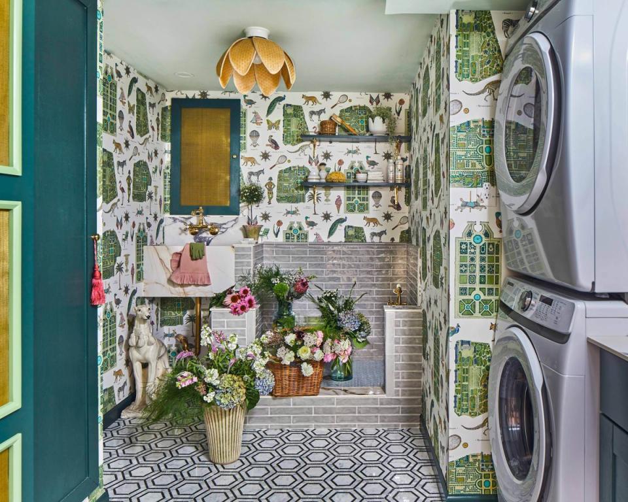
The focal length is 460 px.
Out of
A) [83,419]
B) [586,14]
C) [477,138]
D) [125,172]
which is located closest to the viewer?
[586,14]

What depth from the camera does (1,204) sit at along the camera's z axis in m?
1.35

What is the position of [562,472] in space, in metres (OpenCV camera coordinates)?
(0.84, 0.76, 1.55)

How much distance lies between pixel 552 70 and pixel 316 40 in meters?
1.64

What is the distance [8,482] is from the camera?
4.60ft

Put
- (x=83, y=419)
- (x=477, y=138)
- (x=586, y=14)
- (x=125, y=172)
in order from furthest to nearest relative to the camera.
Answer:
(x=125, y=172), (x=477, y=138), (x=83, y=419), (x=586, y=14)

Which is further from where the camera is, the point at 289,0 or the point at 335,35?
the point at 335,35

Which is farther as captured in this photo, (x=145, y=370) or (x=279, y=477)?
(x=145, y=370)

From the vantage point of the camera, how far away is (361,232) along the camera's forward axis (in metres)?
3.99

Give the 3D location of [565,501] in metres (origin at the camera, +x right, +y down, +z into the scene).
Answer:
(0.85, 0.85, 1.55)

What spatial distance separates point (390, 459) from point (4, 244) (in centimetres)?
226

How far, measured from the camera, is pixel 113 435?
3000 mm

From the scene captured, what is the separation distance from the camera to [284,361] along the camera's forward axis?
2.95 m

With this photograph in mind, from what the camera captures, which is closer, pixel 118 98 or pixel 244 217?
pixel 118 98

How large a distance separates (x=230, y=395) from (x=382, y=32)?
226cm

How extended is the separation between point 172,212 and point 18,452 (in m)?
2.75

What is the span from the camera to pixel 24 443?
1.46m

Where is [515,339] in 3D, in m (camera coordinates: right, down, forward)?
(0.81, 0.36, 1.84)

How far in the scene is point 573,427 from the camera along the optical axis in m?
1.54

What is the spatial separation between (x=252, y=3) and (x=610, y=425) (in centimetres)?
243

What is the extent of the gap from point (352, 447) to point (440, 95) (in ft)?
6.99

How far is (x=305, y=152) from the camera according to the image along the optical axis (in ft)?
13.0

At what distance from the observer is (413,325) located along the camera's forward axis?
119 inches
